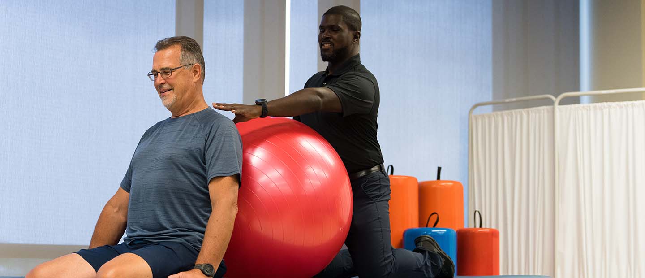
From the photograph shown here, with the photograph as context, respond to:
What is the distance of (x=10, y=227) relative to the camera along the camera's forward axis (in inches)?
136

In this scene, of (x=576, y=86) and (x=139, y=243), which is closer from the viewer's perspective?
(x=139, y=243)

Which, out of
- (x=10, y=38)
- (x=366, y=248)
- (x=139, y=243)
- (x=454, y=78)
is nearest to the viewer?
(x=139, y=243)

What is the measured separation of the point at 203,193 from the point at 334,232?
0.49 metres

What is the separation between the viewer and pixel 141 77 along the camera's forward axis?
3.81 metres

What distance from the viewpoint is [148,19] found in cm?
386

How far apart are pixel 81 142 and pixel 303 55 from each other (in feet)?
4.98

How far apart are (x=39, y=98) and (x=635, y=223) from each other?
11.4ft

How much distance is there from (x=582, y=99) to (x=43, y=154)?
4156 millimetres

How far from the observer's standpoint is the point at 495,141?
4633 millimetres

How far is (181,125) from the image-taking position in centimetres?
214

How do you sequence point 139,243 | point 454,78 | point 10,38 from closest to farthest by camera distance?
point 139,243, point 10,38, point 454,78

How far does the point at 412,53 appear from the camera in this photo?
4.88 m

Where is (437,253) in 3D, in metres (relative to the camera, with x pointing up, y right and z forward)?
(-0.51, 0.52, 3.00)

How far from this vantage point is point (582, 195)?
4160mm

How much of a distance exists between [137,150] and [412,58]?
300 centimetres

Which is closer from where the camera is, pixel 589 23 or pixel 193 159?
pixel 193 159

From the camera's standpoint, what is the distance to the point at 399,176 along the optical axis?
12.2 feet

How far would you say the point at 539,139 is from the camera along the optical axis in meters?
4.35

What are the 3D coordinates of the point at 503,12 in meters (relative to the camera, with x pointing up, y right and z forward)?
(1.00, 1.43, 5.30)

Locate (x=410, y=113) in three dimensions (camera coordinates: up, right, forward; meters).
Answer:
(0.18, 0.63, 4.83)

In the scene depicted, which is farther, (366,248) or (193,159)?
(366,248)

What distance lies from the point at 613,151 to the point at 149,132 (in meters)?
2.96
